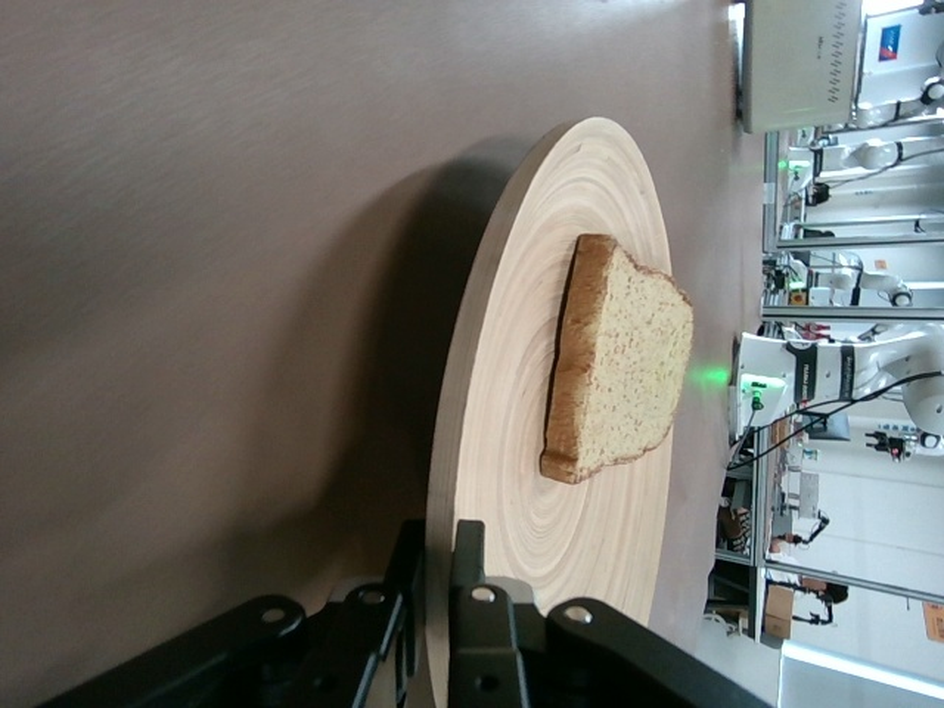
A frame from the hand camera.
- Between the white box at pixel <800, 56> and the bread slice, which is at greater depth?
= white box
